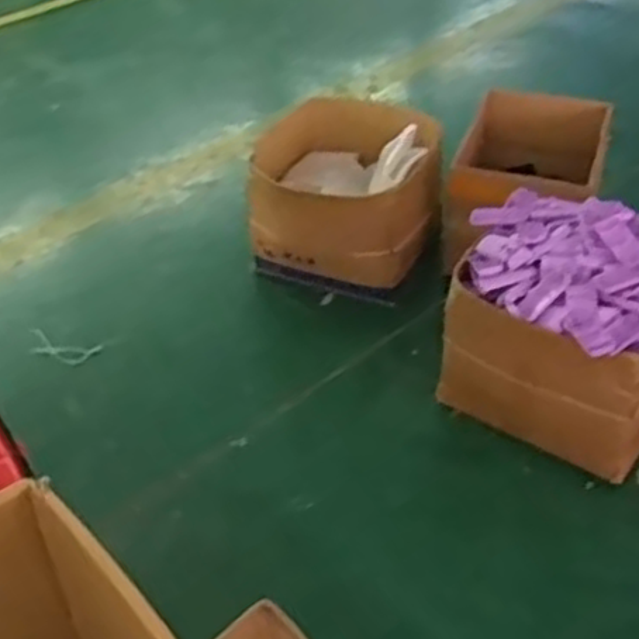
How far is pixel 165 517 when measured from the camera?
4.422 feet

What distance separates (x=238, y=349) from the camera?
1.678 meters

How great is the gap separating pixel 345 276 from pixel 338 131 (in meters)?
0.296

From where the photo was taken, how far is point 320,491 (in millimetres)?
1361

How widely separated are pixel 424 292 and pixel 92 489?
72.8cm

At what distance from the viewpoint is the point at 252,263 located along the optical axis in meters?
1.778

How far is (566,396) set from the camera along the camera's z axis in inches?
52.43

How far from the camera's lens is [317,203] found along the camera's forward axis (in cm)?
163.7

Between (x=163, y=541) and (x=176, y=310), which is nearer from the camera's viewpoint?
(x=163, y=541)

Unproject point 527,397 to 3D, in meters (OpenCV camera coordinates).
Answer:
(0.318, 0.120, 1.381)

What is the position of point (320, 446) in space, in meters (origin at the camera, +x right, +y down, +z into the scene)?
(0.002, 0.195, 1.384)

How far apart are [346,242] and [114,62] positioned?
1387 mm

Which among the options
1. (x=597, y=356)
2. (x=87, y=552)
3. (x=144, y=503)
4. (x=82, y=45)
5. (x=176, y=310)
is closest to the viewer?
(x=87, y=552)

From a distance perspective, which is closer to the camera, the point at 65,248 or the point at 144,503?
the point at 144,503

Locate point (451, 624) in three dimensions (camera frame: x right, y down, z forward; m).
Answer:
(0.174, 0.403, 1.178)

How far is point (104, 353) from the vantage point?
167.7 centimetres

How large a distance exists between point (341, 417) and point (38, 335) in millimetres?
645

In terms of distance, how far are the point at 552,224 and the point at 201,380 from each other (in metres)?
0.646

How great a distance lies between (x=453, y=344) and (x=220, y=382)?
16.39 inches

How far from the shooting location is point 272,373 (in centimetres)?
159.4

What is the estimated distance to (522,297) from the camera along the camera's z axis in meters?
1.354

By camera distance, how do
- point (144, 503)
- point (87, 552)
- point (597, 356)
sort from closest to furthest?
point (87, 552) → point (597, 356) → point (144, 503)

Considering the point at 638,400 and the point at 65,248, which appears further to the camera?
the point at 65,248
